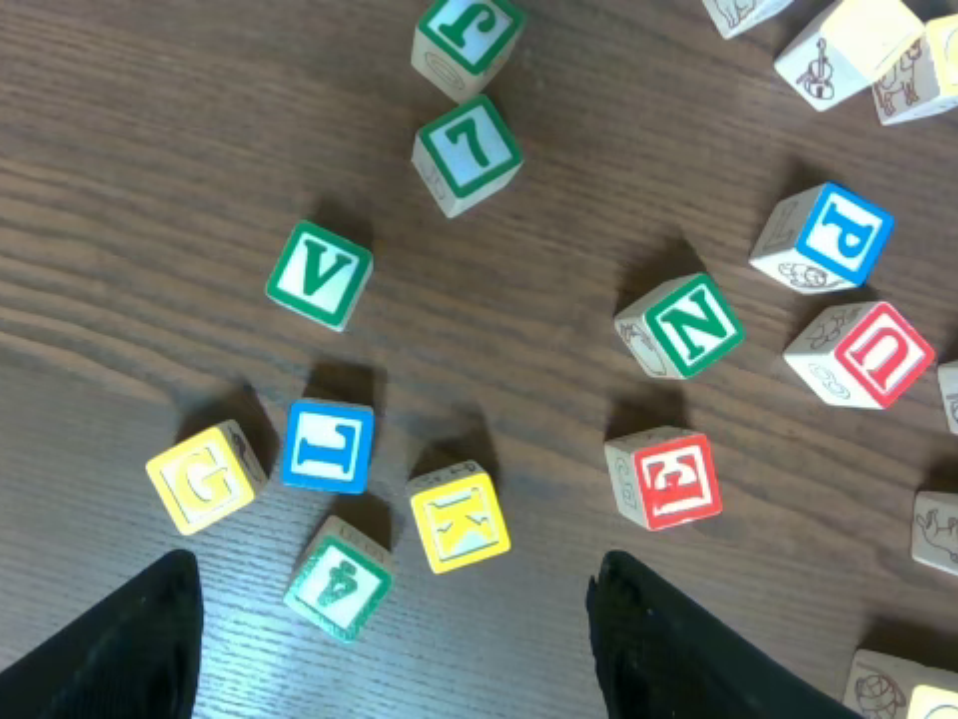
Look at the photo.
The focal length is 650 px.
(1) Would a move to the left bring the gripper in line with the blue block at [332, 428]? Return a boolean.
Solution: True
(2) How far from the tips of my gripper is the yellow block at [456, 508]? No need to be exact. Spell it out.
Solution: Fourteen centimetres.
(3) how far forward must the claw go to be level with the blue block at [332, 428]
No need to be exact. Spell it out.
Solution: Thirteen centimetres.
